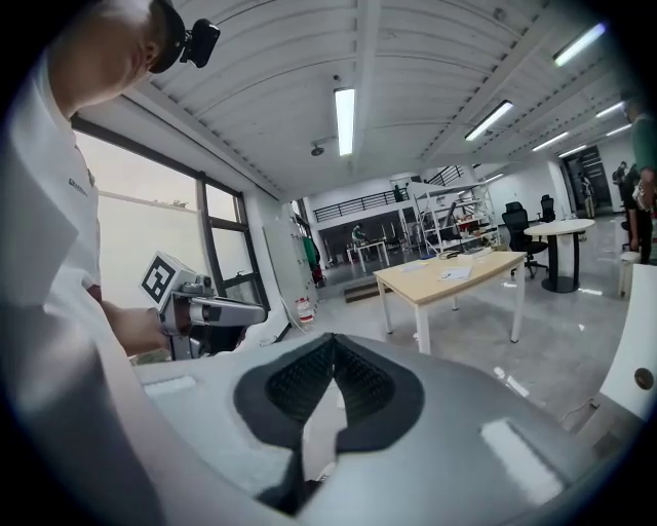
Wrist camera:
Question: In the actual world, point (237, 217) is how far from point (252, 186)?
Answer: About 0.59 m.

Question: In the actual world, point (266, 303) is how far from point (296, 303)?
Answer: About 0.60 m.

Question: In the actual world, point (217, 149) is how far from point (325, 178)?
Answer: About 2.45 m.

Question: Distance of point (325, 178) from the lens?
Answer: About 3.45 m.

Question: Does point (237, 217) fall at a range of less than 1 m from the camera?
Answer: No.

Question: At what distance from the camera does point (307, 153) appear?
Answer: About 2.37 m.

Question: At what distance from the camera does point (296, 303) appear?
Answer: About 2.29 m.

